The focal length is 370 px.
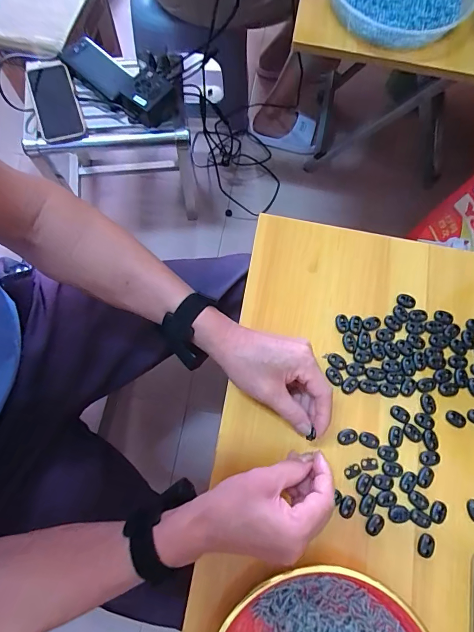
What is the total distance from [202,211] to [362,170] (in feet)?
1.742

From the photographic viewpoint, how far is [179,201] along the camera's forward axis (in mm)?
941

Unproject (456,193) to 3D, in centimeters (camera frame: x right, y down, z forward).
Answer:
(45.3, -25.3, 76.0)

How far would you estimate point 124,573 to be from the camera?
0.302 metres

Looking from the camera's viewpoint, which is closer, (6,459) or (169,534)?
(169,534)

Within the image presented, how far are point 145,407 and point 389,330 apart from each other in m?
0.590

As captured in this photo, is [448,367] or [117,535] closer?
[117,535]

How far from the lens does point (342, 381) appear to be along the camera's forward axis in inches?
16.17

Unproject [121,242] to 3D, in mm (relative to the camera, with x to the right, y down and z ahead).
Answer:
(-112, -71, 354)

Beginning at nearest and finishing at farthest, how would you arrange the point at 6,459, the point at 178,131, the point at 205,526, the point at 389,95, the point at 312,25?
the point at 205,526 → the point at 6,459 → the point at 312,25 → the point at 178,131 → the point at 389,95

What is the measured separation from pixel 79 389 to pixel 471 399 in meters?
0.458

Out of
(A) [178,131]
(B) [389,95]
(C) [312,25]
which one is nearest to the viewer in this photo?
(C) [312,25]

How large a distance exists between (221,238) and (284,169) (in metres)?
0.273

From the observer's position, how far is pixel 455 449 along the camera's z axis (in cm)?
39.4

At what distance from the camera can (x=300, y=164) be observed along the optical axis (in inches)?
39.21

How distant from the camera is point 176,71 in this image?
66.2 centimetres

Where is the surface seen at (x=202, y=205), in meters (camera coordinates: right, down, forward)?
(-0.089, -0.283, 0.941)

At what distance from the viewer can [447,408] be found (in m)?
0.405

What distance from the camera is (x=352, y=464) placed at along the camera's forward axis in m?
0.391

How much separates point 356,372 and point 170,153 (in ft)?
2.334

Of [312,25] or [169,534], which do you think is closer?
[169,534]

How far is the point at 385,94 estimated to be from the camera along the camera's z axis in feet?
2.931

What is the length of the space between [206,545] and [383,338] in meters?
0.280
